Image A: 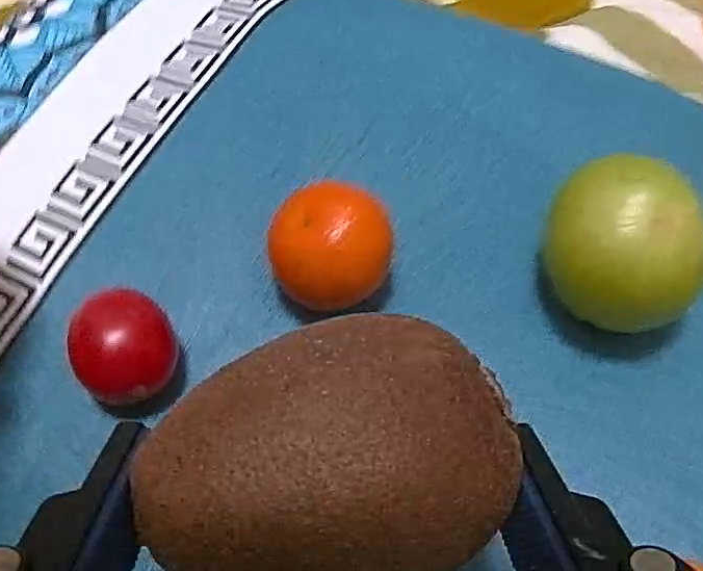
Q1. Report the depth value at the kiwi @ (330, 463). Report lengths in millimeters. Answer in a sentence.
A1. The photo places the kiwi @ (330, 463) at a depth of 88 mm.

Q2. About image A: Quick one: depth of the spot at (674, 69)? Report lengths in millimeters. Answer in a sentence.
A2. The camera sees the spot at (674, 69) at a depth of 524 mm.

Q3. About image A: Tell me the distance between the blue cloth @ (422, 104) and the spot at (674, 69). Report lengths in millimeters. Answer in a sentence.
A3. The spot at (674, 69) lies at a distance from the blue cloth @ (422, 104) of about 422 mm.

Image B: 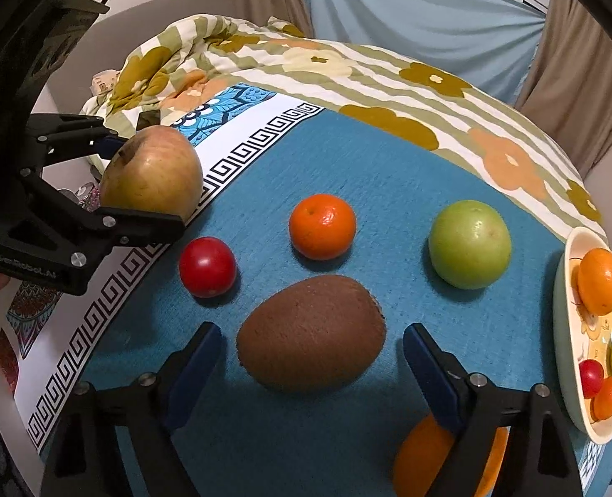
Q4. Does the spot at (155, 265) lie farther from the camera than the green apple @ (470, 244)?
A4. yes

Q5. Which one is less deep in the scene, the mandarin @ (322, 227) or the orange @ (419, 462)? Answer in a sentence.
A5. Comparing the mandarin @ (322, 227) and the orange @ (419, 462), the smaller distance from the camera belongs to the orange.

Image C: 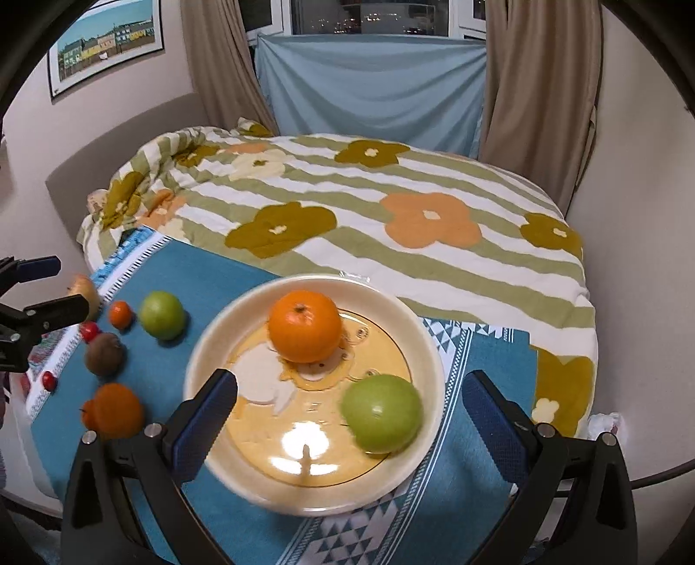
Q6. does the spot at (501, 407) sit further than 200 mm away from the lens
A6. no

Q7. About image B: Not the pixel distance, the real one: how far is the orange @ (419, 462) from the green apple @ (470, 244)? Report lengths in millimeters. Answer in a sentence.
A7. The green apple @ (470, 244) lies at a distance from the orange @ (419, 462) of about 102 mm.

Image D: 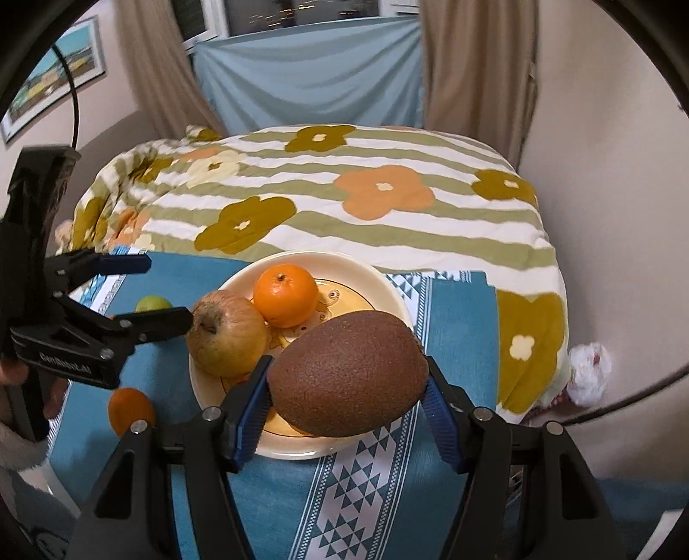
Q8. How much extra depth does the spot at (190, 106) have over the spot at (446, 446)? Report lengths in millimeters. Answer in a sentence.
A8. Compared with the spot at (446, 446), the spot at (190, 106) is farther from the lens by 1051 mm.

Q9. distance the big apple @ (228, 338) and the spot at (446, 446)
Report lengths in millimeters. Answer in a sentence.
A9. Going straight from the big apple @ (228, 338) to the spot at (446, 446) covers 165 mm.

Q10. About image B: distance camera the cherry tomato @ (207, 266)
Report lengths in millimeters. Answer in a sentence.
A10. The cherry tomato @ (207, 266) lies at roughly 118 mm from the camera.

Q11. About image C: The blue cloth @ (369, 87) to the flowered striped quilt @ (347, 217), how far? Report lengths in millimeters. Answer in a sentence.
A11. The 3D distance between the blue cloth @ (369, 87) and the flowered striped quilt @ (347, 217) comes to 974 mm.

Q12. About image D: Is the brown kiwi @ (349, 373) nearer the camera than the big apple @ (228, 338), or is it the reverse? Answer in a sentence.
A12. Of the brown kiwi @ (349, 373) and the big apple @ (228, 338), the shallower in depth is the brown kiwi.

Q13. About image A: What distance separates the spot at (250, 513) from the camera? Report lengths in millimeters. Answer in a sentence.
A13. The range from the camera to the spot at (250, 513) is 86 mm.

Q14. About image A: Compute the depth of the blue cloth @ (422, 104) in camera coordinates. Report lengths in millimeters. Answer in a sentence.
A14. The photo places the blue cloth @ (422, 104) at a depth of 238 mm.

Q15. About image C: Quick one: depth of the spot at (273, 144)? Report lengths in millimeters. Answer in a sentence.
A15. The camera sees the spot at (273, 144) at a depth of 1053 mm.

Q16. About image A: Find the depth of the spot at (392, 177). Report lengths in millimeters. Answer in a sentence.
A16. The estimated depth of the spot at (392, 177) from the camera is 218 mm.

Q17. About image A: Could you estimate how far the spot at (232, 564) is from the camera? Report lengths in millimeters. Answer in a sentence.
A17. The spot at (232, 564) has a depth from the camera of 87 mm.

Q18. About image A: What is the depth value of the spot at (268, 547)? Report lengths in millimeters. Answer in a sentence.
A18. Looking through the camera, the spot at (268, 547) is about 86 mm away.

